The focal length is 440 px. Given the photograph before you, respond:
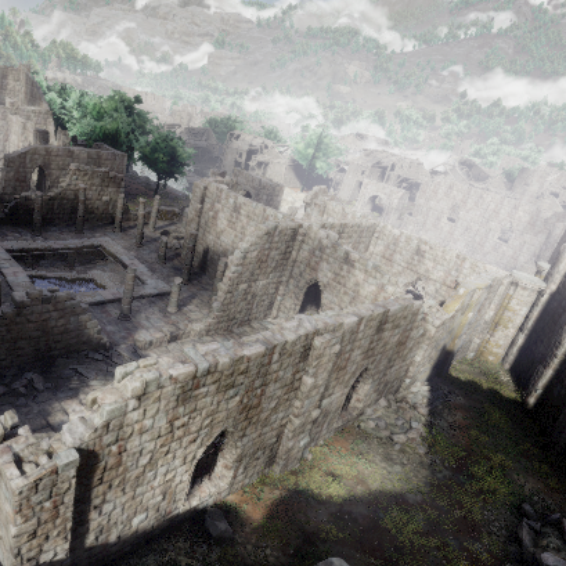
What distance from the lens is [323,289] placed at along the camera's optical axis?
27.7 metres

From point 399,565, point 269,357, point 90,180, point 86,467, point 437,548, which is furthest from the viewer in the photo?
point 90,180

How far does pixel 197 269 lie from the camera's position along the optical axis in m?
35.4

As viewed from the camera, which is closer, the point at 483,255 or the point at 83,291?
the point at 83,291

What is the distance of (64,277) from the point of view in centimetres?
2838

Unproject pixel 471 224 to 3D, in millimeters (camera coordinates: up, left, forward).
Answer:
(8553, -27708, 69689)

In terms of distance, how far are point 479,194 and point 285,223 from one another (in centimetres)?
5167

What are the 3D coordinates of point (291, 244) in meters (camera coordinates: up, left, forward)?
(2.41, -0.42, 28.16)

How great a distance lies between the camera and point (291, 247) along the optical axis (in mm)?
28300

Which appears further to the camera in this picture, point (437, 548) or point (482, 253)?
point (482, 253)

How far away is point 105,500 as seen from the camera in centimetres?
1075

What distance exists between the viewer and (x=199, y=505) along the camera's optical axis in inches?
575

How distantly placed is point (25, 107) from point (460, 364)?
6283 centimetres

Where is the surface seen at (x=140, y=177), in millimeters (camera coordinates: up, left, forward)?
(18235, 24945, 75584)

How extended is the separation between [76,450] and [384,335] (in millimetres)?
13660

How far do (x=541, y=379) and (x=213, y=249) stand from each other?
74.7 ft

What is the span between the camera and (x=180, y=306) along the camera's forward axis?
94.0 feet

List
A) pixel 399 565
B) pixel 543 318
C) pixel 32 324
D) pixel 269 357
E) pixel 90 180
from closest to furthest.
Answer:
pixel 269 357
pixel 399 565
pixel 32 324
pixel 543 318
pixel 90 180

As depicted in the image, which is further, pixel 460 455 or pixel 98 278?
pixel 98 278

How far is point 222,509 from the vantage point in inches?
598

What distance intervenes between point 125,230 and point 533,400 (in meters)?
33.1

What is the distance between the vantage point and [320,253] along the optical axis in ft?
90.3

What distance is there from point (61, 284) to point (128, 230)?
42.0ft
